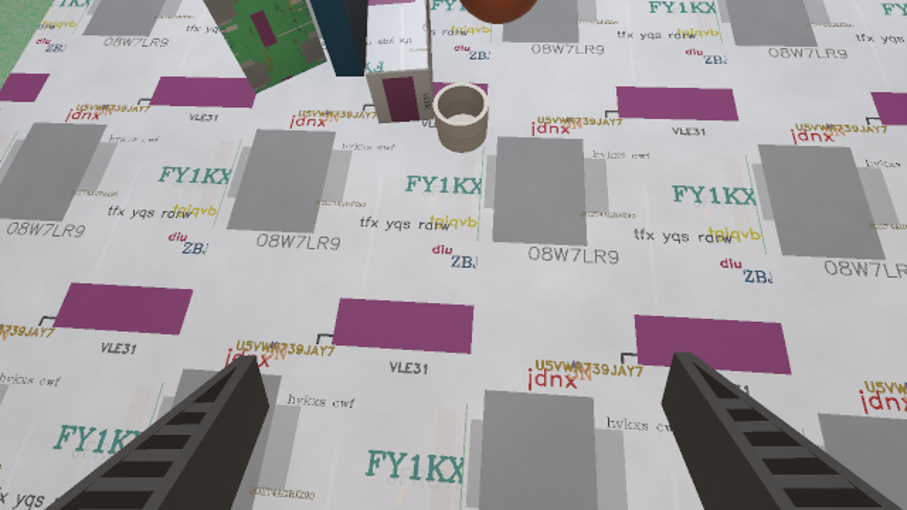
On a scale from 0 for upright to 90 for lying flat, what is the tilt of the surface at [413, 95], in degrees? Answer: 0
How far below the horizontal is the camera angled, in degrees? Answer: 64
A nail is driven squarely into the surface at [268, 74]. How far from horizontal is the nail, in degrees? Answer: 0
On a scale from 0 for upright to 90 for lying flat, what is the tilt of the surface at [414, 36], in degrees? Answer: 90
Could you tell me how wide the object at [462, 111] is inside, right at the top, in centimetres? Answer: 3.0
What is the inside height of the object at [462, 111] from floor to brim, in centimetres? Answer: 2.6
